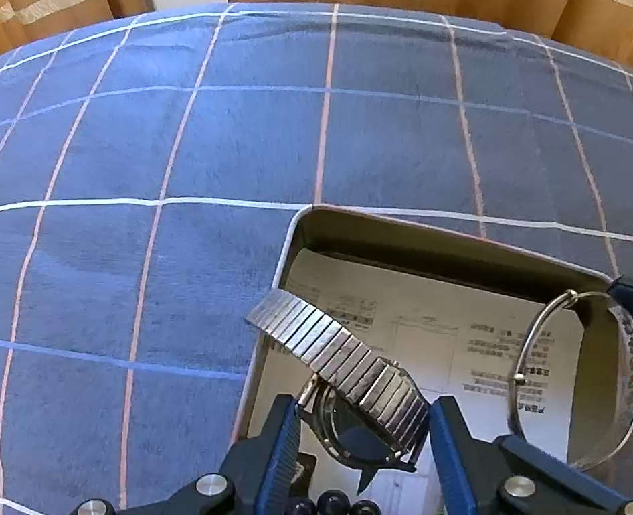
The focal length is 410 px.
> For this image, determine the depth of point (410, 214). [cm] Round it.
about 22 cm
> From where this photo was taken, how far away is point (91, 100)? [cm] Round it.
about 27 cm
> Where along the depth axis is point (403, 312), counting from the camera? [cm] Round it.
about 19 cm
> hey which is further back, point (148, 480) or point (532, 497)
point (148, 480)
> Under 49 cm from the camera, point (130, 207)? (yes/no)
yes
> Find the real distance, not the image one, between point (130, 207) and point (372, 323). [cm] Round it.
about 15 cm
